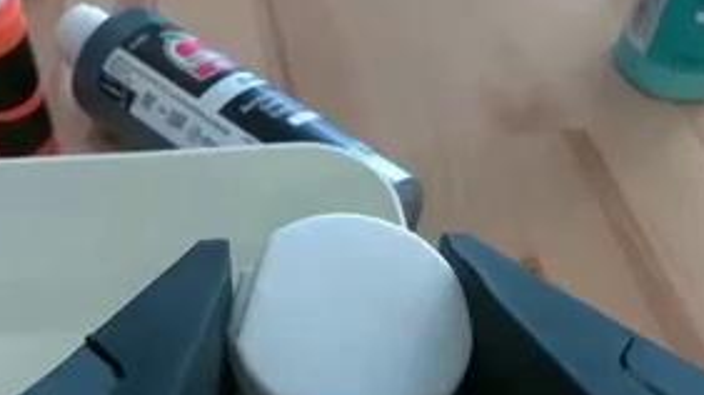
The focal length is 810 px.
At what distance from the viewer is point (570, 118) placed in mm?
355

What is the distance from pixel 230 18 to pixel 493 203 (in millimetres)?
154

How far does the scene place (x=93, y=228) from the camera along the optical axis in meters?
0.232

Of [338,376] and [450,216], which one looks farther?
[450,216]

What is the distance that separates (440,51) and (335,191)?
6.85 inches

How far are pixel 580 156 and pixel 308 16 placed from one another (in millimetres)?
141

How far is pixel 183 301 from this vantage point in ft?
0.273

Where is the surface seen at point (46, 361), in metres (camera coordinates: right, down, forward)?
(-0.100, 0.053, 0.261)

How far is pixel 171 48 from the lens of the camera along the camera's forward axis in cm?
29.3

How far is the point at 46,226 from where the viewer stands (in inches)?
9.00

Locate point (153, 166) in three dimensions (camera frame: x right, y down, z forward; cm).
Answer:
(-5.4, -0.9, 21.8)

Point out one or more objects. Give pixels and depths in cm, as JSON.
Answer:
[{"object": "white cap", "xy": [343, 321], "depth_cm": 8.9}]

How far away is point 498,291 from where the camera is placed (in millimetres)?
90

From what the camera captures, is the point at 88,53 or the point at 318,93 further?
the point at 318,93

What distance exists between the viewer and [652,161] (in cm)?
34.2

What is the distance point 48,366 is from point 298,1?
0.703 ft

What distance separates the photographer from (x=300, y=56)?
14.52 inches

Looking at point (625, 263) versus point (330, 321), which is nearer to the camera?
point (330, 321)
